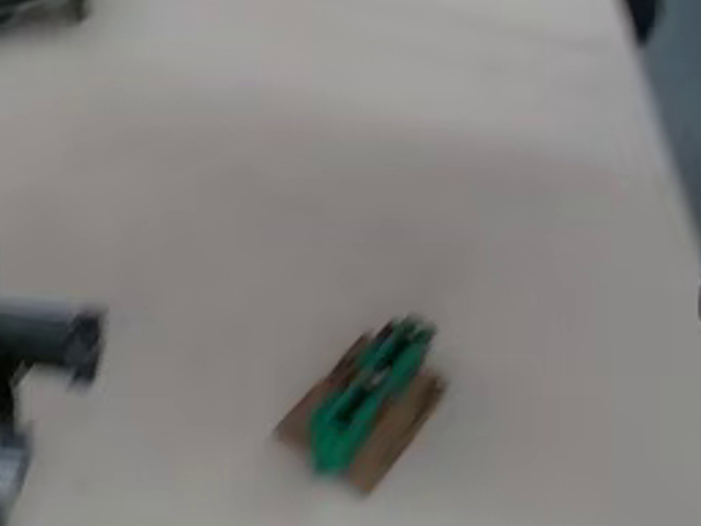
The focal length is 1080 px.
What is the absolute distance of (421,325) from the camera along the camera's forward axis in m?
0.278

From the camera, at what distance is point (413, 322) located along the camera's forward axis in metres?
0.276

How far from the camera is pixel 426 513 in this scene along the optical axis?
0.860 ft

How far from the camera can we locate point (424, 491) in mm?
266

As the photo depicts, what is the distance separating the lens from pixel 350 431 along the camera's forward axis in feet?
0.829

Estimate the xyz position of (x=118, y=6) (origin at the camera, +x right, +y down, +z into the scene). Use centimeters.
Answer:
(-8.3, -9.2, 37.8)

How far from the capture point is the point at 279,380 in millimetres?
281

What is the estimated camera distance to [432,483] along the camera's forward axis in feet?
0.878

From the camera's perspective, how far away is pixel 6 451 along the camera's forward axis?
0.184 m

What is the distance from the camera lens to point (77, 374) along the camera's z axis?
196mm
